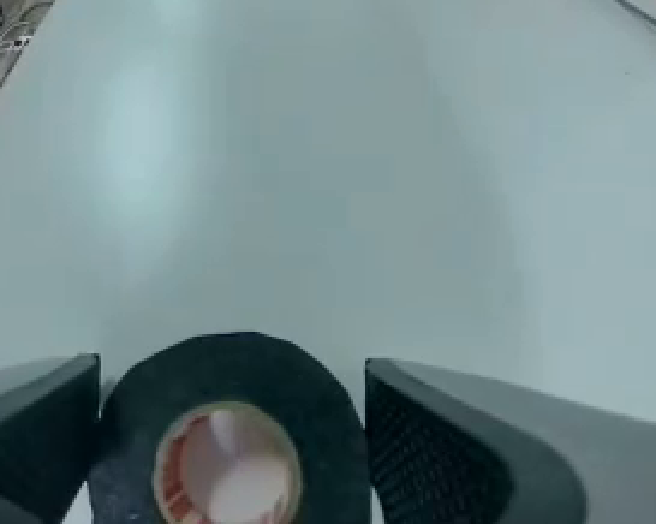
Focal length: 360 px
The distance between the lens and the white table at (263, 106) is 17 centimetres.
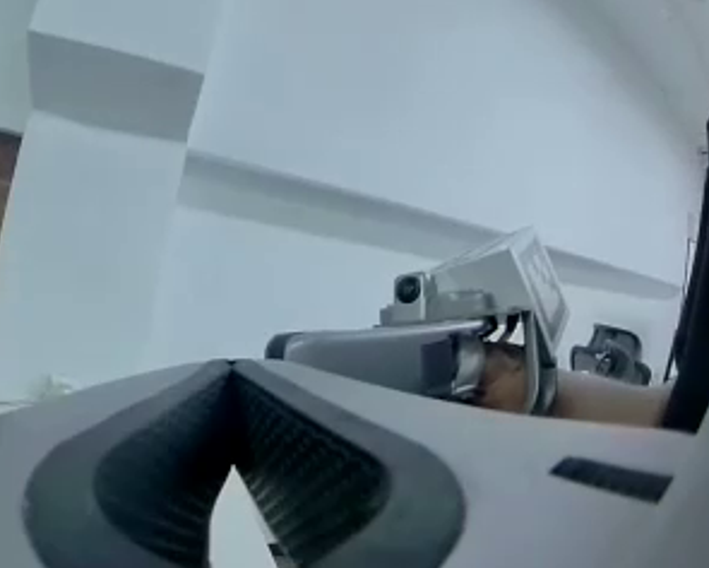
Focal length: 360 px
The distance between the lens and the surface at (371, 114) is 101 centimetres.
